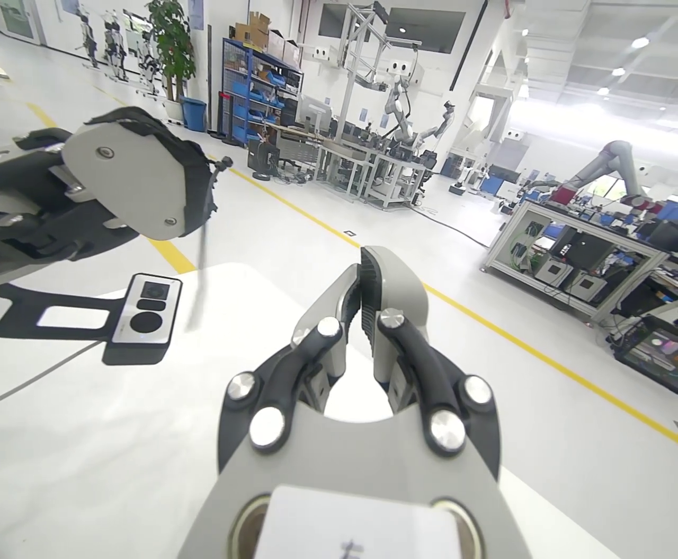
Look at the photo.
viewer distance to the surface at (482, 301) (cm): 231
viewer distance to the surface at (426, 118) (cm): 706
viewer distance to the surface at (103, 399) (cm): 30
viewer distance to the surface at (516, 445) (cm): 115
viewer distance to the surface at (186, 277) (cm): 53
